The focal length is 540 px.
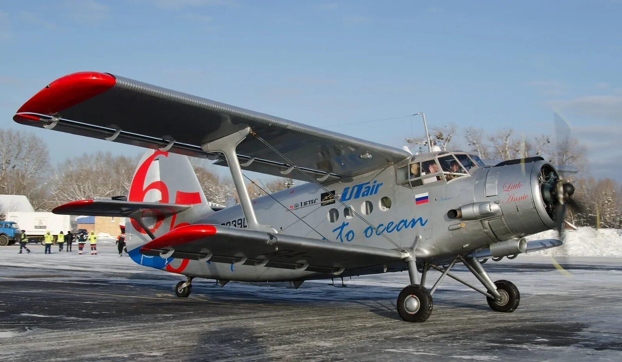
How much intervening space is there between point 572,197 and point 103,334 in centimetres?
771

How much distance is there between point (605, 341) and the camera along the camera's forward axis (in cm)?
689

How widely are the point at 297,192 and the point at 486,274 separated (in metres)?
4.16

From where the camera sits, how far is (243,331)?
7938mm

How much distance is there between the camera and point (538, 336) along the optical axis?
733 cm

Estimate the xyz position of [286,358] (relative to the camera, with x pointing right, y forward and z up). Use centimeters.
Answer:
(-27, 601, -198)

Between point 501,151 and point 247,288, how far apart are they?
32.1 metres

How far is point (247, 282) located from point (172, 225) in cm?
273

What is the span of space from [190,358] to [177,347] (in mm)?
755

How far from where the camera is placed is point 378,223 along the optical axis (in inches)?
396

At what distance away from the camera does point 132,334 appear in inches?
306

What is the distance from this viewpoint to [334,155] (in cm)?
1020

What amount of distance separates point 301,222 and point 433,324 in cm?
370

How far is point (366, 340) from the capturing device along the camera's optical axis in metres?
7.15

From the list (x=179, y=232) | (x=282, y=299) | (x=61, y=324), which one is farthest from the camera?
(x=282, y=299)

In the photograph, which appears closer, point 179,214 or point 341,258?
point 341,258

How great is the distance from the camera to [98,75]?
6.60 metres

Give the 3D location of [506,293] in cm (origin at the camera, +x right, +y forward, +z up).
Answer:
(361, 995, -207)

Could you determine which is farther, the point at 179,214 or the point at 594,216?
the point at 179,214

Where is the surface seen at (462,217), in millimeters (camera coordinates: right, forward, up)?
(2531, 8984, -602)

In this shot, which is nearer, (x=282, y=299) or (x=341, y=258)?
(x=341, y=258)

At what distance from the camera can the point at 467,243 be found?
9.17 m

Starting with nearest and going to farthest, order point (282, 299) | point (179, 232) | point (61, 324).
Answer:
point (179, 232), point (61, 324), point (282, 299)
